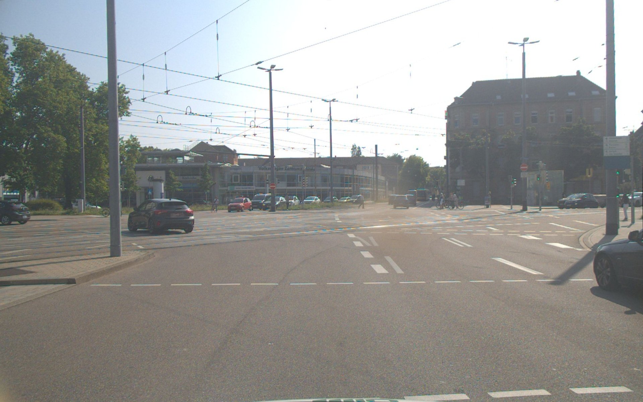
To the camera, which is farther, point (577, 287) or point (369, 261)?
point (369, 261)

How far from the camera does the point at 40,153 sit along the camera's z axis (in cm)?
7044

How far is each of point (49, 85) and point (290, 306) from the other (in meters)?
62.9

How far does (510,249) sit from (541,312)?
9.35 meters

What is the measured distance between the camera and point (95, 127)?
66.9 m

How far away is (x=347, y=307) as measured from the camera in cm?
767

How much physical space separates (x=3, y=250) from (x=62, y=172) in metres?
61.3

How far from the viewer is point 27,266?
11.0m

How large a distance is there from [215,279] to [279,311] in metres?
3.17

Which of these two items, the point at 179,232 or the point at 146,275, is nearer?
the point at 146,275

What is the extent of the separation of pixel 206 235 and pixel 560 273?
13.6 m

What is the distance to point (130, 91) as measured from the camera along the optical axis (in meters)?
79.1

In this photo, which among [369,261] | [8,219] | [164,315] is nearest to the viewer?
[164,315]

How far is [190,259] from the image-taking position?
13385 millimetres

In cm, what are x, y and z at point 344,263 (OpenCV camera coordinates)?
(42, 153, 1315)

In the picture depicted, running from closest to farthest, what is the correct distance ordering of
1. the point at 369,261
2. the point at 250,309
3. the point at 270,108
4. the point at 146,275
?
the point at 250,309
the point at 146,275
the point at 369,261
the point at 270,108

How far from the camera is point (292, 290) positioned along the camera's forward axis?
9220 millimetres

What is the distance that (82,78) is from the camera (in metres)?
77.6

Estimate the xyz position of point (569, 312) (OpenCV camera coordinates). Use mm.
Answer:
(3350, 1508, 7465)

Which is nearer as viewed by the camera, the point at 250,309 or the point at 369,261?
the point at 250,309

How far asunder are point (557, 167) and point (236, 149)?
161ft

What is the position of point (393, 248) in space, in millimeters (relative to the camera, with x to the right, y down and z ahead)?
(2011, 1471, 16358)

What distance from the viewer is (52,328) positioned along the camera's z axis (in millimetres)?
6350
